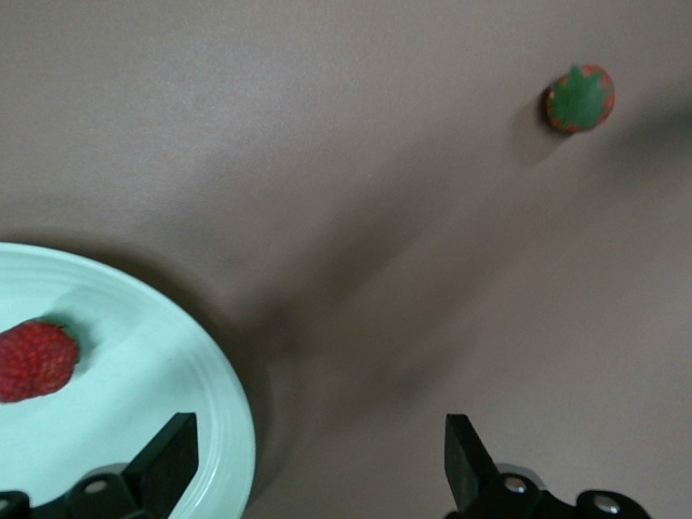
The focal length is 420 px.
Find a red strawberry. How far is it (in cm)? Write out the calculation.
Pixel: (39, 350)
Opposite edges: (39, 319), (39, 395)
Apparent size = 395 - 319 = 76 px
True size: about 3.1 cm
Depth = focal length * true size / apparent size = 420 * 3.1 / 76 = 17.1 cm
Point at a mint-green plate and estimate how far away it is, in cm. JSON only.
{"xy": [149, 364], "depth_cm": 20.1}
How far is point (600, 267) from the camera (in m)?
0.250
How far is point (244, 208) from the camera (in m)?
0.201
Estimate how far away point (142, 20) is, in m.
0.177
